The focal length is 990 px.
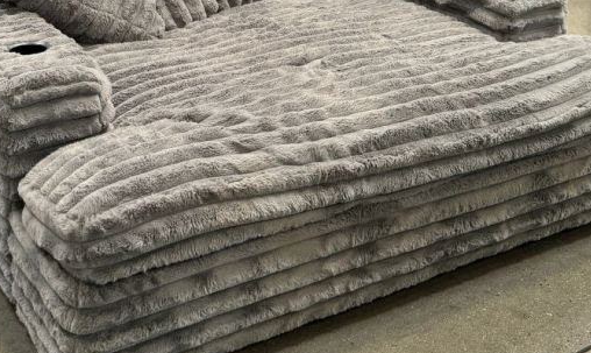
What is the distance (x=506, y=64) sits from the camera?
7.71 feet

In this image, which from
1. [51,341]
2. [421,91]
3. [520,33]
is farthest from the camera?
[520,33]

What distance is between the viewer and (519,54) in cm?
243

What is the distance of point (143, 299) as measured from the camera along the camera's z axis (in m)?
1.75

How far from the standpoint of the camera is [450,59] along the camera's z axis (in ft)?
7.79

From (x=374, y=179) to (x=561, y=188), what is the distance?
1.99 ft

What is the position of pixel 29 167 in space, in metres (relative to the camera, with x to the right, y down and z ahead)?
(-0.52, -0.02, 1.93)

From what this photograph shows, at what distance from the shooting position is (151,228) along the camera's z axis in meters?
1.70

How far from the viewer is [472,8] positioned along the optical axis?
2825 mm

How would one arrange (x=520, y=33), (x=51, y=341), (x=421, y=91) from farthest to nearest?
1. (x=520, y=33)
2. (x=421, y=91)
3. (x=51, y=341)

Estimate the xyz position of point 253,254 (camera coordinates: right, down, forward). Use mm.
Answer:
(-80, 146, 1873)

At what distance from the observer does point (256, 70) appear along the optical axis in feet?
7.72

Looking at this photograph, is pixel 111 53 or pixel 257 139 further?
pixel 111 53

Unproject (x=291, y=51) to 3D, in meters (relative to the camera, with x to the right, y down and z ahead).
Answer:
(-0.01, -0.31, 2.48)

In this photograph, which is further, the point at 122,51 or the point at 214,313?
the point at 122,51

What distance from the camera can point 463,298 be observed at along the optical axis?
2219 mm

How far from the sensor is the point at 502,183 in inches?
88.0

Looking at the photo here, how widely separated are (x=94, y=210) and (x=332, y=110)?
617 millimetres

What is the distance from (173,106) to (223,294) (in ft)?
1.51

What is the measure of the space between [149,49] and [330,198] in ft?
2.61

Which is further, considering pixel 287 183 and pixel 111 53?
pixel 111 53

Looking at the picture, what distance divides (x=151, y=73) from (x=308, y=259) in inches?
24.8

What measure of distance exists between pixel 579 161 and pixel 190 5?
1.09 meters
